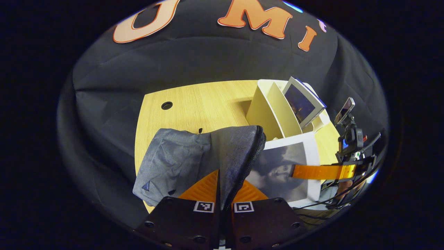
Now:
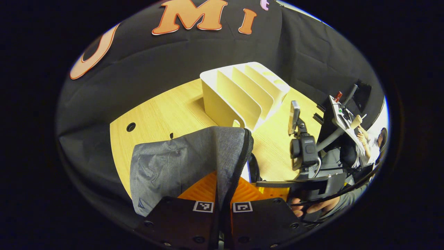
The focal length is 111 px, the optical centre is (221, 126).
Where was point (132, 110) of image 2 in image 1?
[172, 89]
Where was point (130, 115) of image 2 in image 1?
[169, 93]
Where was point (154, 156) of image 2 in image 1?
[181, 147]
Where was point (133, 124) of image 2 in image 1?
[169, 103]
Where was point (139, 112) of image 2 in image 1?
[180, 94]
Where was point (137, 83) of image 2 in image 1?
[187, 66]
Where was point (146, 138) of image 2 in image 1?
[179, 121]
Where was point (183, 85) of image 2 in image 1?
[230, 82]
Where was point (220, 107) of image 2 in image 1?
[265, 118]
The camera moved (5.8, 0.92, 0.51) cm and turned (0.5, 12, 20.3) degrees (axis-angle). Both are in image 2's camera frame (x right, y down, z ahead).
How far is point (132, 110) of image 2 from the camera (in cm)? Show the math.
Match in image 1: (172, 89)
Lens distortion: too large to triangulate
Estimated depth ≈ 49.5 cm
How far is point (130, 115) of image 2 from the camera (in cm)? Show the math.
Match in image 1: (169, 93)
Lens distortion: too large to triangulate
Estimated depth ≈ 47.3 cm
